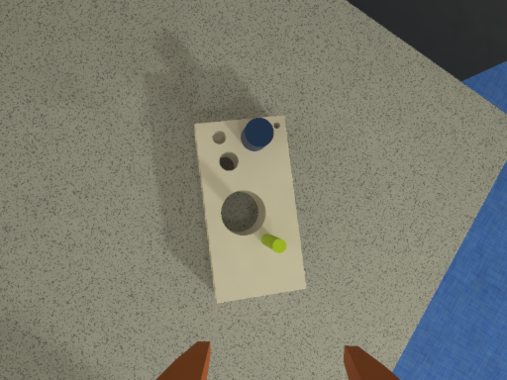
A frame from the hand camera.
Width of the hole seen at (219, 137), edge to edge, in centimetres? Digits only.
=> 1.6
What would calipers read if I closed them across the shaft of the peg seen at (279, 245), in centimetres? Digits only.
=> 1.4
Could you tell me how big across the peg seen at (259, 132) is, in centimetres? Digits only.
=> 3.2
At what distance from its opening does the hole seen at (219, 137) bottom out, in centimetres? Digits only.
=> 1.6
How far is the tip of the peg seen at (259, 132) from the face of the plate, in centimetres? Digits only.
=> 3.8
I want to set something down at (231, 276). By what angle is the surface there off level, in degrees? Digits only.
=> 0
